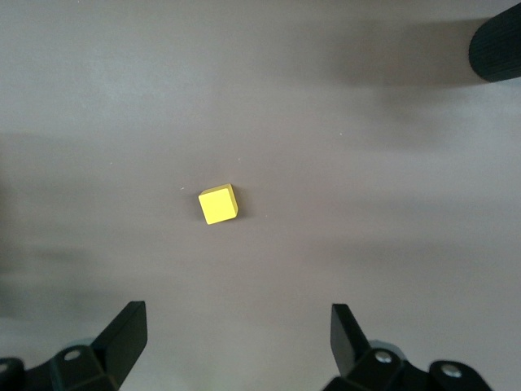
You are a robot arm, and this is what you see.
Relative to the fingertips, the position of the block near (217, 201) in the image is higher.
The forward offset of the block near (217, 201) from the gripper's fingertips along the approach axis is 34cm.
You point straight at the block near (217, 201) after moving 6cm left and 1cm up.
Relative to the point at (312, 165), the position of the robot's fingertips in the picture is lower.
